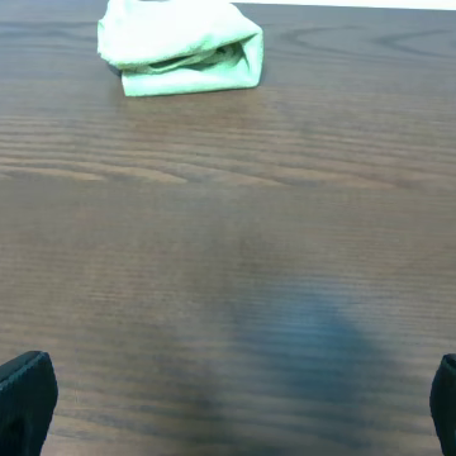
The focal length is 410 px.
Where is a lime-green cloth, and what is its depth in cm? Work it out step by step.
Pixel: (181, 44)
Endpoints: (98, 48), (262, 48)
Apparent size = 262 − 98 = 164 px
Real size ≈ 14.5 cm
Distance = focal length × real size ÷ apparent size = 410 × 14.5 ÷ 164 = 36.2 cm
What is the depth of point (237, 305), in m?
0.245
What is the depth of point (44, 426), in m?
0.094
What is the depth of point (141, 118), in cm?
36.5
